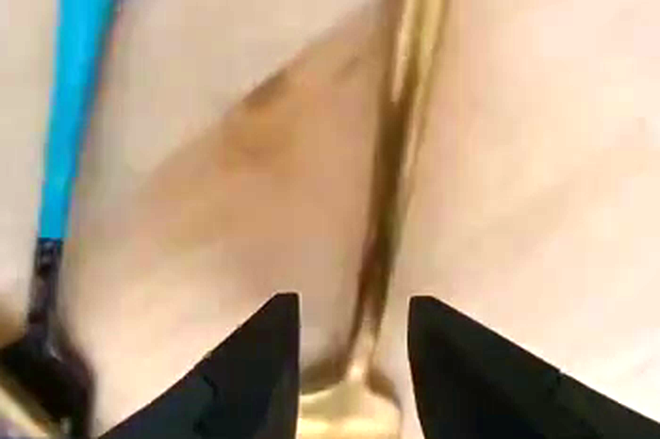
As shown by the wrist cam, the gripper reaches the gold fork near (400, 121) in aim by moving up.
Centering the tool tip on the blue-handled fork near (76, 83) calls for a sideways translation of five centimetres to the left.
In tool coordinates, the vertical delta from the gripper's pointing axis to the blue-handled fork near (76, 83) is four centimetres up.
